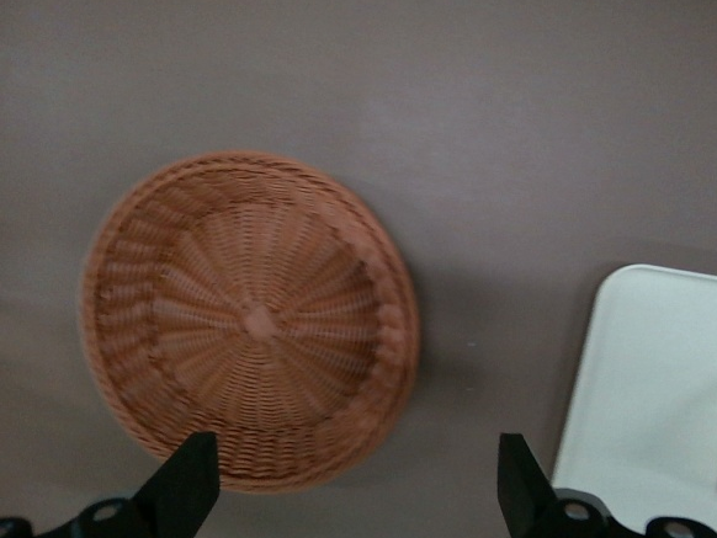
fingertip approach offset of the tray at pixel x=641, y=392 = 24.9 cm
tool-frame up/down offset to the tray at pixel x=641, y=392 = down by 8.4 cm
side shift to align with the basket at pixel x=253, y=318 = left by 11.9 cm
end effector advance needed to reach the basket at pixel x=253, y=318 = 27.6 cm
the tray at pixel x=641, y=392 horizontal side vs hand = right
